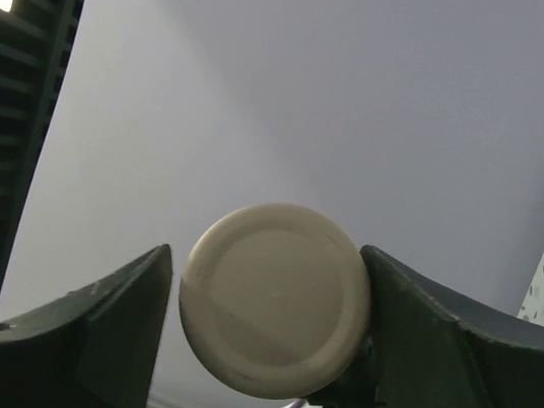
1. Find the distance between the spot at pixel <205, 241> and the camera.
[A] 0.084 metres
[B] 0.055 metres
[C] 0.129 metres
[C] 0.129 metres
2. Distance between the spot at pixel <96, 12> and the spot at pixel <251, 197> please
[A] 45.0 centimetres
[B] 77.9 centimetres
[A] 45.0 centimetres
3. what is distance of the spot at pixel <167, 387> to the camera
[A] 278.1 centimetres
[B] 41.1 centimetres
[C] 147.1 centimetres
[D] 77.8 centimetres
[D] 77.8 centimetres
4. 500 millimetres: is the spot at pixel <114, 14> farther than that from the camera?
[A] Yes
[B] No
[A] Yes
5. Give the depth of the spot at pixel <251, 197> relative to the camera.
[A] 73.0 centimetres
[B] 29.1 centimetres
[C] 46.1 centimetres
[A] 73.0 centimetres
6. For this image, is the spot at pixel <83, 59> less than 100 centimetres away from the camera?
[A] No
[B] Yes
[B] Yes
